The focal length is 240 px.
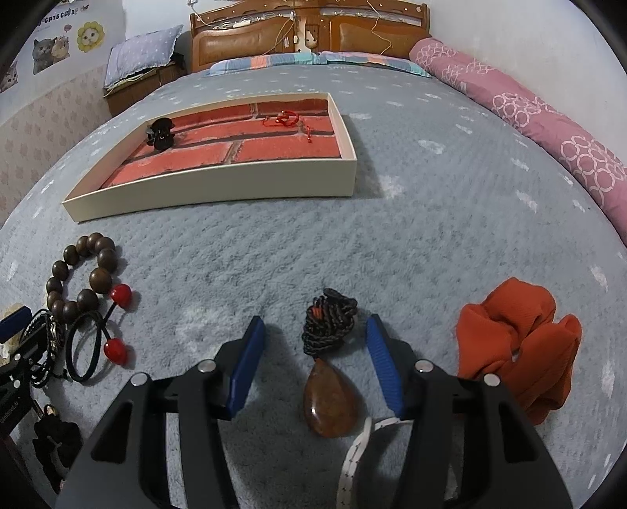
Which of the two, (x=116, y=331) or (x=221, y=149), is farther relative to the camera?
(x=221, y=149)

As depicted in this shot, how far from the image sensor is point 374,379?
0.102 m

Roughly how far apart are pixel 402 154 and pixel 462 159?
8.9 centimetres

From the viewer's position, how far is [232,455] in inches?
3.04

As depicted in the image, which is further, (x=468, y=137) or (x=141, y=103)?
(x=141, y=103)

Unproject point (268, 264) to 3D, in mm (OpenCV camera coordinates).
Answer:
(-28, 5, 146)

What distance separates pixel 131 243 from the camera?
0.158 meters

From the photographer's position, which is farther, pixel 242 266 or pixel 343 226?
pixel 343 226

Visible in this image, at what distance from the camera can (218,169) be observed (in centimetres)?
16.2

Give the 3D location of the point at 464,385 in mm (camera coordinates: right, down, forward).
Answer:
(51, 44, 62)

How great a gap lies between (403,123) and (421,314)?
1.058 feet

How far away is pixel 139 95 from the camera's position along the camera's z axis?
1108 millimetres

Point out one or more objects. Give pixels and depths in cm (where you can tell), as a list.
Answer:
- black scrunchie (58,442)
- amber teardrop pendant (331,399): 9.4 cm
- orange scrunchie (517,345)
- bunched black cord (331,320)
- pink bolster (549,117)
- white tape (356,450): 6.8 cm

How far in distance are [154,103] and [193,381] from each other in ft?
3.345

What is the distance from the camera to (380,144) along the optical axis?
0.258 meters

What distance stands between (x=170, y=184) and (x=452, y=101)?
0.779m

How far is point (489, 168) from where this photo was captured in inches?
9.40

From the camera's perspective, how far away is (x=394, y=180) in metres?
0.206
